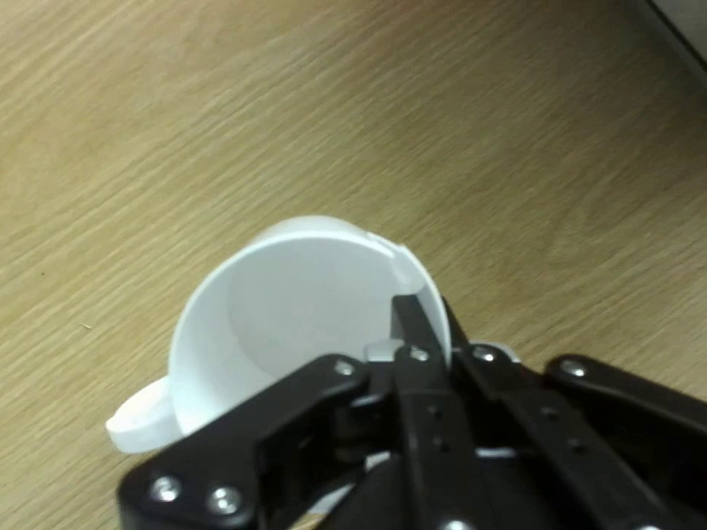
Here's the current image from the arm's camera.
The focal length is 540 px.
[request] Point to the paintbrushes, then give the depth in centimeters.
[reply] no paintbrushes visible
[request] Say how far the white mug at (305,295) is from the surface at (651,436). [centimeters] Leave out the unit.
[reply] 11.2
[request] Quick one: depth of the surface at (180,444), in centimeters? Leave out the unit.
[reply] 9.4
